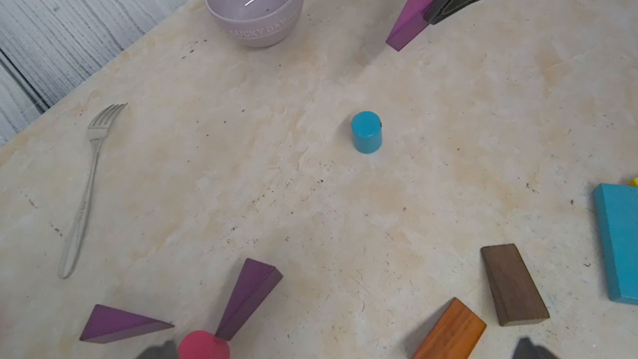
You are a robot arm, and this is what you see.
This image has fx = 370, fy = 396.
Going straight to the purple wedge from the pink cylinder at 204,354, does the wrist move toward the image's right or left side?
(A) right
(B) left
A
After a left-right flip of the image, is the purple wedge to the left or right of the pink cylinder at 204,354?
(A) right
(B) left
B
